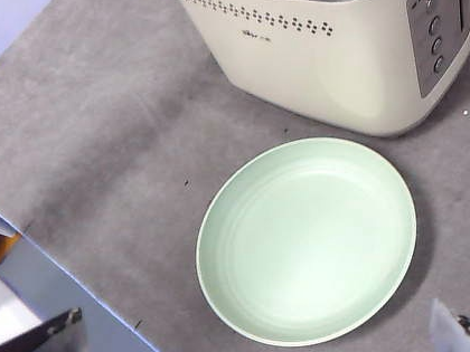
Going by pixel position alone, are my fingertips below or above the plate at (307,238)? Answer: below
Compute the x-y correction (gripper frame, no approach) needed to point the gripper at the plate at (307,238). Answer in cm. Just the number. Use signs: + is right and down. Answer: 4.0, 10.3
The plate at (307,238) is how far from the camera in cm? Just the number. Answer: 45.4
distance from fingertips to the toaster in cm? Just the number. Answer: 28.4
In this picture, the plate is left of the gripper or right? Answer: right
